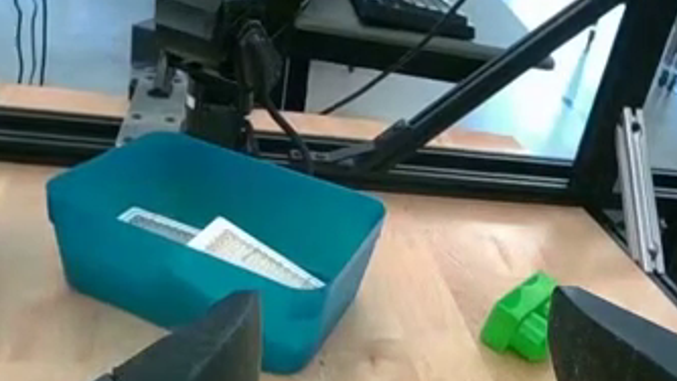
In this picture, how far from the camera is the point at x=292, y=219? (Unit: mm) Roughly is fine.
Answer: Somewhere near 459 millimeters.
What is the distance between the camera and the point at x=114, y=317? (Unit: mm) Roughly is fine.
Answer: It's roughly 392 millimeters from the lens.
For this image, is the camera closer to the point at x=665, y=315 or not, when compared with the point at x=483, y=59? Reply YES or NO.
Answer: YES.
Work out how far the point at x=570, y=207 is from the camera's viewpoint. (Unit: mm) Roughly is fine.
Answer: That's 635 millimeters.
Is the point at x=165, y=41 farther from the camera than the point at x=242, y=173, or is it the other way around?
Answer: The point at x=165, y=41 is the more distant one.
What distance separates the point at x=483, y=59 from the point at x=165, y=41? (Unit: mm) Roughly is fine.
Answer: Approximately 471 millimeters.
